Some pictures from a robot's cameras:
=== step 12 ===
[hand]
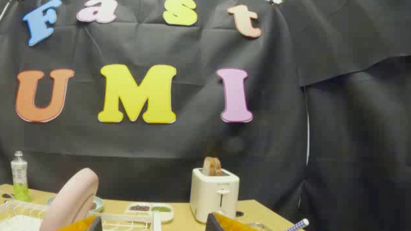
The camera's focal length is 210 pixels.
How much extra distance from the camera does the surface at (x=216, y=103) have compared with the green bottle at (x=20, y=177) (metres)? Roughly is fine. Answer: 0.53 m farther.
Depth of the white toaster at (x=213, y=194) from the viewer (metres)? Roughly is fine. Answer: Depth: 0.55 m.
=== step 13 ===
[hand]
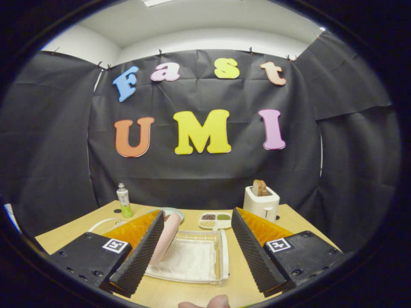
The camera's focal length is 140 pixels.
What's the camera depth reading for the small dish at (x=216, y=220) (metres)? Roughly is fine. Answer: Close to 0.57 m.
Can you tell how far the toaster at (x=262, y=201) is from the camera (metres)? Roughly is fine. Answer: I'd say 0.47 m.
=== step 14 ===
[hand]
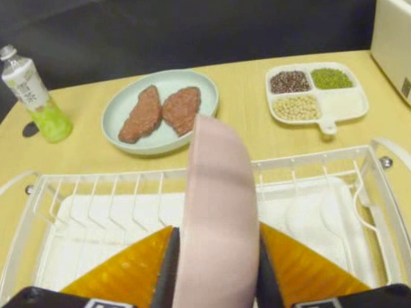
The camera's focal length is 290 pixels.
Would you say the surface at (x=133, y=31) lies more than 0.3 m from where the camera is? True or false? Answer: True
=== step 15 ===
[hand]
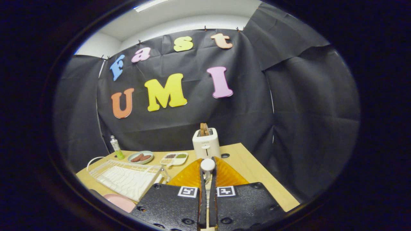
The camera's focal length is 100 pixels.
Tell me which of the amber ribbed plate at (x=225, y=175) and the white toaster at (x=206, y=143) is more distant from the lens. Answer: I'd go with the white toaster.
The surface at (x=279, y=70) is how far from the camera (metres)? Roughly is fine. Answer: It's 0.54 m away.
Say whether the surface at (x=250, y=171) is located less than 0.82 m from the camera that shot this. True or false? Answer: True
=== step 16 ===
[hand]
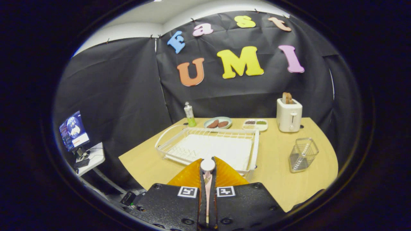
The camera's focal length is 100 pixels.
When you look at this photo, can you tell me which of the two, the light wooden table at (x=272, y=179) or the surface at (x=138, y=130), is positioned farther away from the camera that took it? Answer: The surface at (x=138, y=130) is more distant.
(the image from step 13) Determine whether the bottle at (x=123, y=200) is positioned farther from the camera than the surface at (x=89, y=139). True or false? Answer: False
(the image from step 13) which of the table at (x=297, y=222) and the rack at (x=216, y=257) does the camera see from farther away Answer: The farther one is the table.
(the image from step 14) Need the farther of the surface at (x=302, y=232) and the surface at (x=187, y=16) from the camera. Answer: The surface at (x=187, y=16) is further.
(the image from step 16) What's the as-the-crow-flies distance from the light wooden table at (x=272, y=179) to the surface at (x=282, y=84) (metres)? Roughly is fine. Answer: About 0.75 m.
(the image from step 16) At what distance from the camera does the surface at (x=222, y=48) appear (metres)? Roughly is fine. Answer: Close to 0.67 m.
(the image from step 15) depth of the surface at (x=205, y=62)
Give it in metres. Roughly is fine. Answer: Its depth is about 0.74 m.
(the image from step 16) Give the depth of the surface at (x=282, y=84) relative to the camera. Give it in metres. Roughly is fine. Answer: Depth: 0.60 m.
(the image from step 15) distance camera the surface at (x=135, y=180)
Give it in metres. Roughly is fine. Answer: 0.28 m, roughly.
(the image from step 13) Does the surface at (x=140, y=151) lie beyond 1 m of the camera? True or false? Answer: False
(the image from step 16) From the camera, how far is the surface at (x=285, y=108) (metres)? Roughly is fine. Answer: Looks like 0.40 m.
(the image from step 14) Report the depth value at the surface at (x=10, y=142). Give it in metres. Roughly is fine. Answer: Estimated at 0.55 m.
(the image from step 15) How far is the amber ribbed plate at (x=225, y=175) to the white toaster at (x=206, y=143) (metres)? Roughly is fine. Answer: Close to 0.35 m.
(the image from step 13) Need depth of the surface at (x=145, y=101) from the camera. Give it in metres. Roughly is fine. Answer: About 0.79 m from the camera.
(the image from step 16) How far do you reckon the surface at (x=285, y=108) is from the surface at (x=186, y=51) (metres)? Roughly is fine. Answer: I'd say 1.00 m.
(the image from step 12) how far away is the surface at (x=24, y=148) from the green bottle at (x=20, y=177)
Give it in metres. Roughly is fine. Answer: Around 0.30 m.
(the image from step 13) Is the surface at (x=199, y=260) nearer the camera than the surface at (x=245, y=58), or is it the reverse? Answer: The surface at (x=199, y=260) is the nearer one.
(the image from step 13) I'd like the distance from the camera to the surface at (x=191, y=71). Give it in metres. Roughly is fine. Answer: I'd estimate 0.80 m.
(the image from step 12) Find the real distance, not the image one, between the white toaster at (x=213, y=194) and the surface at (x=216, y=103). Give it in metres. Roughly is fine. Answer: Approximately 0.52 m.
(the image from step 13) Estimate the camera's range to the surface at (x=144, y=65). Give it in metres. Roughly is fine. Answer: Close to 0.78 m.
